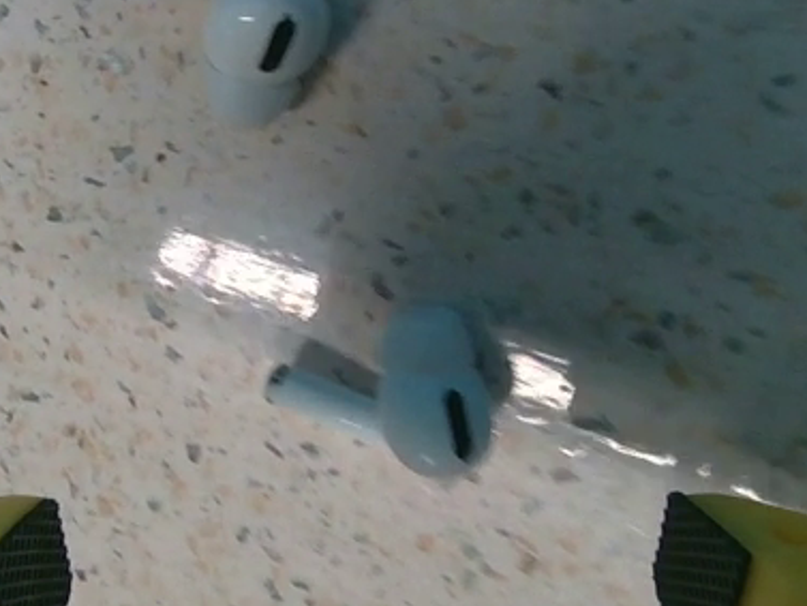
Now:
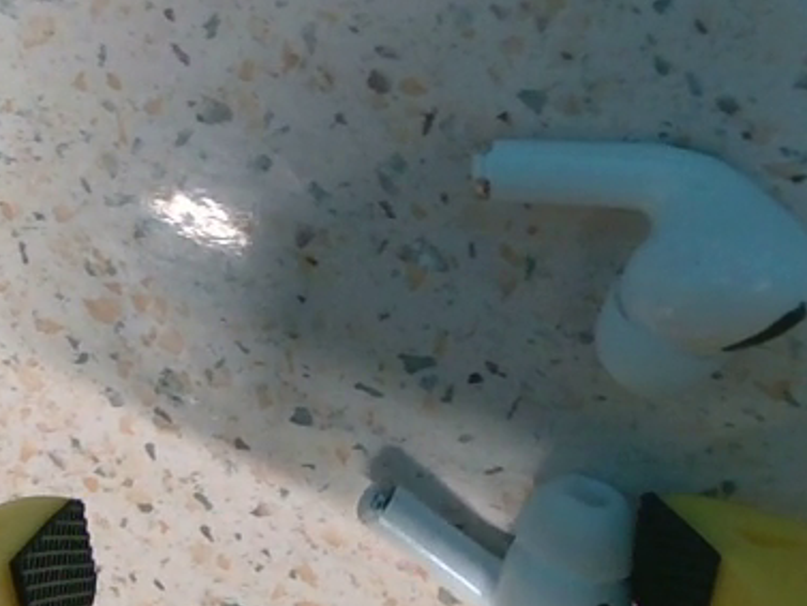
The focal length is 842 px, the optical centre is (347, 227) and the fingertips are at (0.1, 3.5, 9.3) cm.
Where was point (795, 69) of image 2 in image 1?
out of view
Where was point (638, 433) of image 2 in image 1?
[272, 182]
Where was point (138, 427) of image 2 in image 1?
out of view
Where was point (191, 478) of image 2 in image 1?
out of view
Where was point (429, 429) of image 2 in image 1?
[137, 207]
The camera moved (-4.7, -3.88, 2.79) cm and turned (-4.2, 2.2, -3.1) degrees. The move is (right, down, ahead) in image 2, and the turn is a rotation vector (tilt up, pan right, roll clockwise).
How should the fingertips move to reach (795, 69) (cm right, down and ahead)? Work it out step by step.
In image 1: out of view, so can't triangulate
Depth ≈ 7.7 cm
Right of the camera = (x - centre x) × depth / focal length = (795 - 347) × 7.7 / 842 = 4.1 cm
Down from the camera = (y - centre y) × depth / focal length = (69 - 227) × 7.7 / 842 = -1.4 cm
Offset = (right, down, depth) - fingertips = (4.1, -1.4, 7.7) - (0.1, 3.5, 9.3) = (4.0, -4.9, -1.6) cm
Between the fingers? no
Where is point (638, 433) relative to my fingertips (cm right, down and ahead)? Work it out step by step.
In image 1: (272, 182)
Lens distortion: small
Corrected for the turn = (272, 182) rotated by (4.2, -2.2, 3.1) degrees = (243, 115)
Shift in x = 243 - 638 = -395 px
Pixels from centre = 243 - 347 = -104 px
Depth = (focal length × move right - pixels from centre × move ahead) / shift = (842 × (-4.7) - (-104) × 2.79) / (-395) = (-3957.4 - (-290.16)) / (-395) = -3667.24 / (-395) = 9.3 cm
Right of the camera = (x - centre x) × depth / focal length = (638 - 347) × 9.3 / 842 = 3.2 cm
Down from the camera = (y - centre y) × depth / focal length = (433 - 227) × 9.3 / 842 = 2.3 cm
Offset = (right, down, depth) - fingertips = (3.2, 2.3, 9.3) - (0.1, 3.5, 9.3) = (3.1, -1.2, 0.0) cm
Between the fingers? maybe
